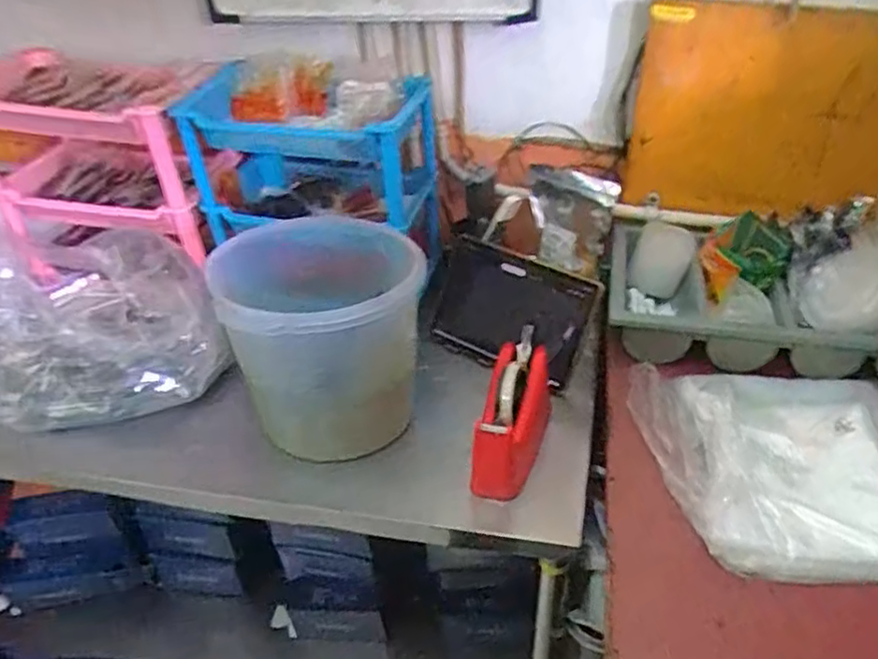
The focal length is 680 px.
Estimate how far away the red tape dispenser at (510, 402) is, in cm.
87.1
